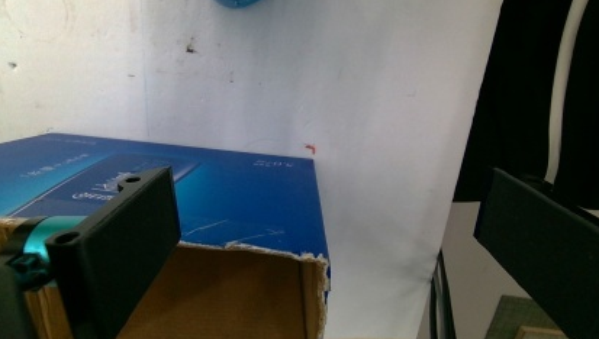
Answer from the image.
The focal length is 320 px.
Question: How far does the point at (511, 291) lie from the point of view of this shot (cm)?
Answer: around 110.6cm

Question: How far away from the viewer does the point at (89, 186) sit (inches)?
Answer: around 7.2in

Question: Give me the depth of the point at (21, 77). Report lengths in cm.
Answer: around 27.3cm

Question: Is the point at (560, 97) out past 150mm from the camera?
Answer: yep

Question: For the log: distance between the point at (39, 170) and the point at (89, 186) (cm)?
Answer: around 4.3cm

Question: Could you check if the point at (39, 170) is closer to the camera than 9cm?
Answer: nope

